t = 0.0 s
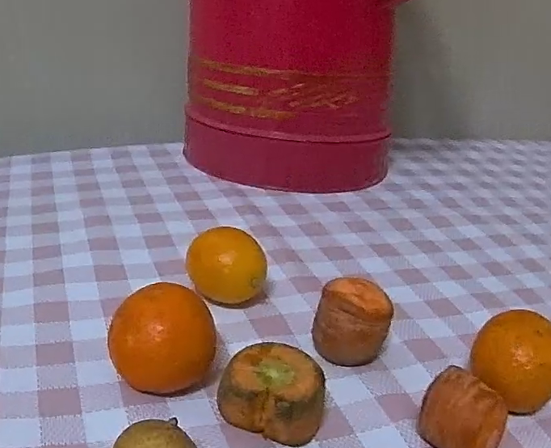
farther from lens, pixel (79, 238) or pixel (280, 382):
pixel (79, 238)
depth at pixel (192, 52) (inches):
16
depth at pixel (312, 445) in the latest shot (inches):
7
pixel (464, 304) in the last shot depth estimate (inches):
11
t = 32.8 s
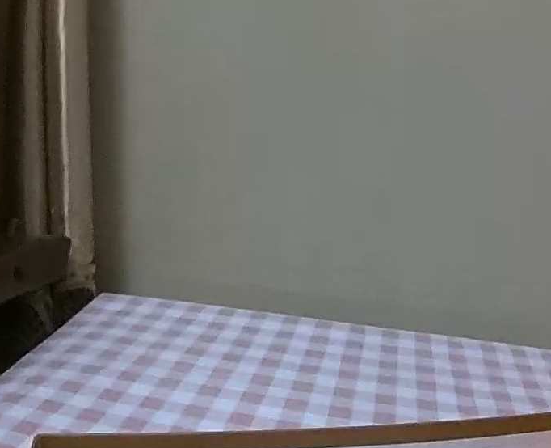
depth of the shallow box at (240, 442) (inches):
10
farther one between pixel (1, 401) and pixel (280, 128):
pixel (280, 128)
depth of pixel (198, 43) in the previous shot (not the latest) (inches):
16
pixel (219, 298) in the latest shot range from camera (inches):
24
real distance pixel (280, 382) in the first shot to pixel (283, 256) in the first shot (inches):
5
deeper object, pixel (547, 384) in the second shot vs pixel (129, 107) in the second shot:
pixel (129, 107) in the second shot
